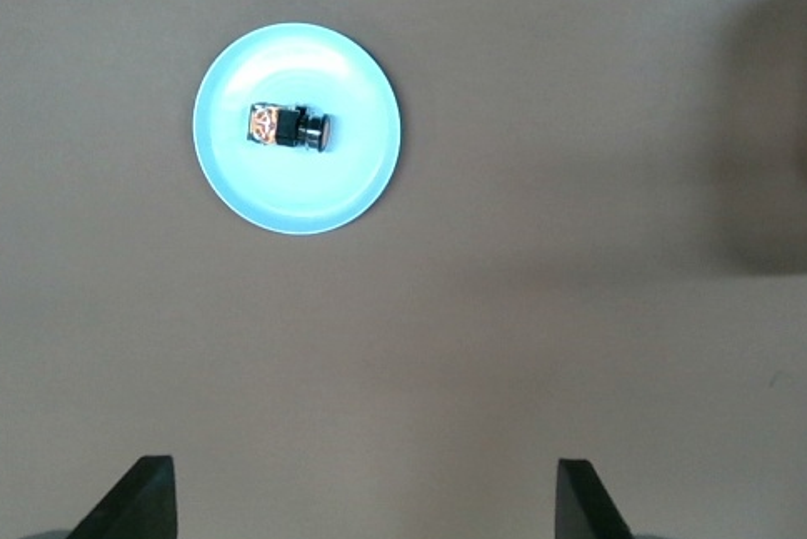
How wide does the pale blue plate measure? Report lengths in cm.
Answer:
18.3 centimetres.
